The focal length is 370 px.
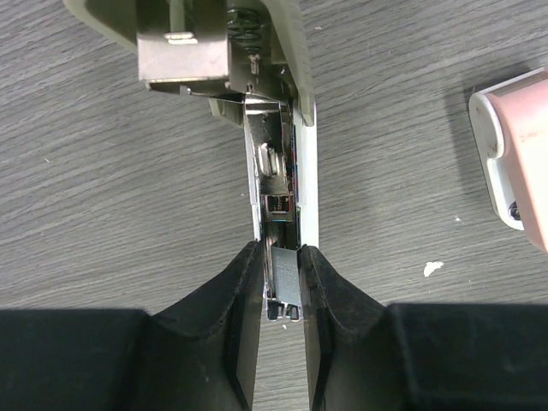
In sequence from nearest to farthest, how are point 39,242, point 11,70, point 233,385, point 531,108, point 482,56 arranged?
point 233,385
point 531,108
point 482,56
point 11,70
point 39,242

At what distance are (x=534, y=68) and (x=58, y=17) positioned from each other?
0.19m

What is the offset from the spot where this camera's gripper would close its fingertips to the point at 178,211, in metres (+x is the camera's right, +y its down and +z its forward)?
(-0.049, -0.016, 0.033)

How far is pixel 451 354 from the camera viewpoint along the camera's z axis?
31 millimetres

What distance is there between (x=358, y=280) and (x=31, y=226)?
173 millimetres

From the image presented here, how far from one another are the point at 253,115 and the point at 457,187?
0.322 ft

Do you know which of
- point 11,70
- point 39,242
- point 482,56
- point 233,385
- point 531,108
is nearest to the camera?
point 233,385

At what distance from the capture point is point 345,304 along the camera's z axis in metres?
0.08

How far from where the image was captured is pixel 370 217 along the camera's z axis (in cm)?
17.0

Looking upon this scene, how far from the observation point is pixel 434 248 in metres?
0.17

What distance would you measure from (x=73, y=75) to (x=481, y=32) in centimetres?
16.8

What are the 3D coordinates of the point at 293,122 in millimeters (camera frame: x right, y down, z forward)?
(7, -28, 123)

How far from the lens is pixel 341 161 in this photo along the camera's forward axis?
0.16 meters

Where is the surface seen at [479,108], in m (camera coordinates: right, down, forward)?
(0.075, -0.036, 0.132)

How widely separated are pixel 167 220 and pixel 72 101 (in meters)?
0.07

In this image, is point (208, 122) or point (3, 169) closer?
point (208, 122)

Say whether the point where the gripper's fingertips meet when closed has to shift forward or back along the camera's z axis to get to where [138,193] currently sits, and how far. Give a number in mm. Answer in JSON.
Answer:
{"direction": "forward", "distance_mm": 32}

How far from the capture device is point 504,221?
0.15m

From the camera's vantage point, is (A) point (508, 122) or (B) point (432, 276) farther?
(B) point (432, 276)

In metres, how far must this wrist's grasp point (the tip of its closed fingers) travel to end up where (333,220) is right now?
0.04

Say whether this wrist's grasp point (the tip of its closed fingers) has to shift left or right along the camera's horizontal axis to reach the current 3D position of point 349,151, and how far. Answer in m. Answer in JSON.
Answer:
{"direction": "right", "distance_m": 0.030}

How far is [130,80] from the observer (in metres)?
0.16

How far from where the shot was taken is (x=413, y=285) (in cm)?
18.0

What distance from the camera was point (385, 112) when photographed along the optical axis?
15.1 centimetres

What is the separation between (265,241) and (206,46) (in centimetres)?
9.2

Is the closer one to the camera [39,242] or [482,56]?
[482,56]

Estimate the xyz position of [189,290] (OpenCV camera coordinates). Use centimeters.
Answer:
(-4.5, 4.6, 20.0)
